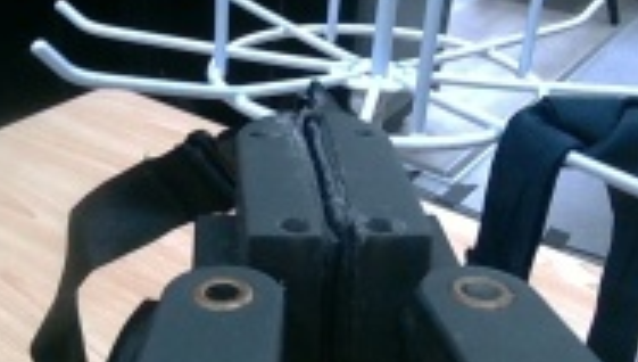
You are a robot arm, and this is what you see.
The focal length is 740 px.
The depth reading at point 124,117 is 25.0 in.
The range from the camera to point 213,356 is 2.5 in.
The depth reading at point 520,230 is 7.3 in.
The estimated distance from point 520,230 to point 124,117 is 19.9 in.
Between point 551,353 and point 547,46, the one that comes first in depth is point 551,353.
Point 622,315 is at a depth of 8.2 in.
